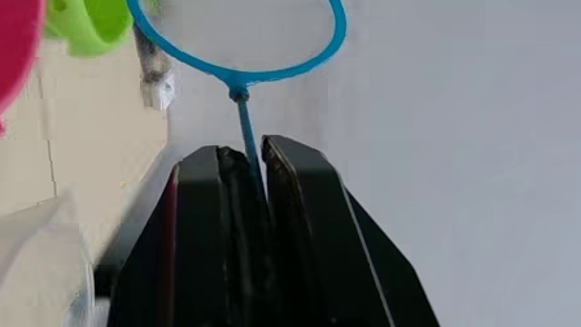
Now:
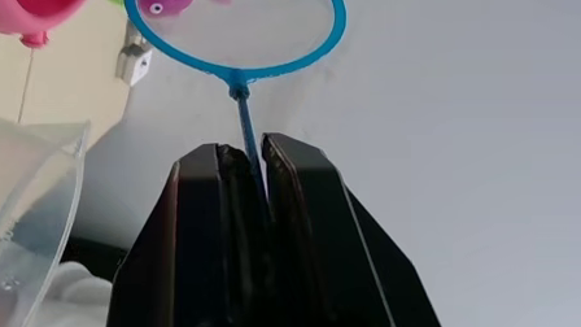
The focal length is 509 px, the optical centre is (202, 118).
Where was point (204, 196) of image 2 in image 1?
on the gripper
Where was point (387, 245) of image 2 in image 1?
on the gripper
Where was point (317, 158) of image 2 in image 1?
on the gripper
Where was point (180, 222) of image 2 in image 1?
on the gripper
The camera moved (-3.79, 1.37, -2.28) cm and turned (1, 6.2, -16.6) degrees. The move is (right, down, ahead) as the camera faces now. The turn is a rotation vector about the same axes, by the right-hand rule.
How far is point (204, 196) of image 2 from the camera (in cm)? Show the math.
Same point in image 1: it moves with the camera, so can't triangulate
Depth by eye ≈ 7.0 cm
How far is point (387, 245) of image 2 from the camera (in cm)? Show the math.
Same point in image 1: it moves with the camera, so can't triangulate
Depth by eye ≈ 6.6 cm
